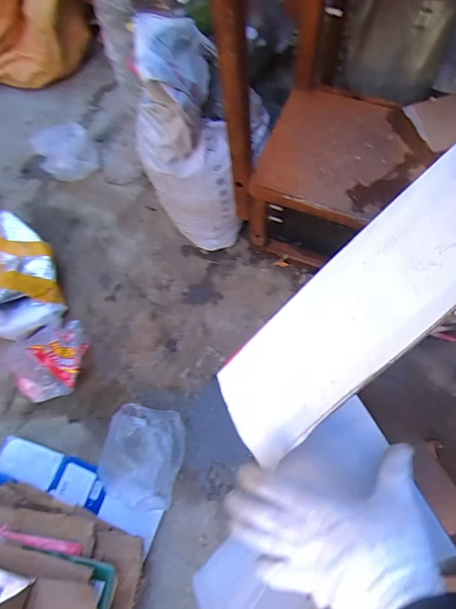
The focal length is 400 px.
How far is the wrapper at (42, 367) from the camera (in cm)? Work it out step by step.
Endpoints: (14, 379), (88, 345)
True span: about 21.1 cm
Span in pixels = sqrt((88 - 14)^2 + (379 - 345)^2) = 81 px
Distance = focal length * true span / span in pixels = 400 * 21.1 / 81 = 104.2 cm
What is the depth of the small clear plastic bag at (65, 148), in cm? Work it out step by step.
Endpoints: (54, 125), (78, 180)
True span: about 19.9 cm
Span in pixels = sqrt((78 - 54)^2 + (180 - 125)^2) = 60 px
Distance = focal length * true span / span in pixels = 400 * 19.9 / 60 = 132.7 cm
